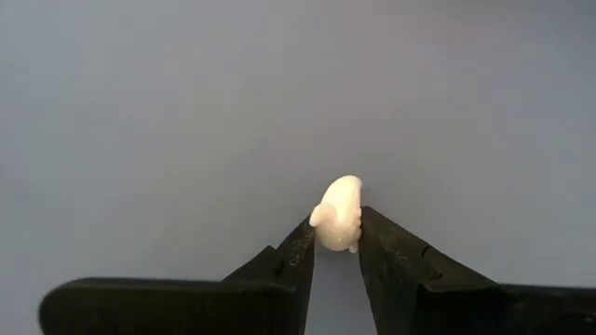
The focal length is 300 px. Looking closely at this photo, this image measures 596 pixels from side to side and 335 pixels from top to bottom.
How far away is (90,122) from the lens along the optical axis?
0.127m

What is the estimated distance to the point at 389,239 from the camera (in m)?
0.078

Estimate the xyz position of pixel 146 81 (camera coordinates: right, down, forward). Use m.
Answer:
(-0.068, -0.039, 0.132)

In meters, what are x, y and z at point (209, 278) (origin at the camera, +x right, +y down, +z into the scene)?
(-0.034, 0.040, 0.111)

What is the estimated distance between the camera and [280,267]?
64 millimetres

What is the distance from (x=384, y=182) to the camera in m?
0.121

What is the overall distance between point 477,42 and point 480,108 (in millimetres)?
34

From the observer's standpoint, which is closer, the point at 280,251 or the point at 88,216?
the point at 280,251

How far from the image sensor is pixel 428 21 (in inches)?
5.55

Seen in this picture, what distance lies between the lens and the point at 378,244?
0.077 metres

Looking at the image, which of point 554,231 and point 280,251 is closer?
point 280,251

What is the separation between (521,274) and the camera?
0.112 metres

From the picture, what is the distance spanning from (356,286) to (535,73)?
0.124 meters

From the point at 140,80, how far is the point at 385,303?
0.130m

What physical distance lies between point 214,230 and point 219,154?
1.21 inches

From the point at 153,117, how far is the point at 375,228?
10.1 centimetres

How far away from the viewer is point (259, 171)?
0.122 meters

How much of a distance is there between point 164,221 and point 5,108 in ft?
0.287

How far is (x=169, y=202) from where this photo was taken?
0.388 ft

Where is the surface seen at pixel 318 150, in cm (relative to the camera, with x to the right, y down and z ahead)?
(0.7, -0.8, 12.4)

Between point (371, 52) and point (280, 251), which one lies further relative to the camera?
point (371, 52)
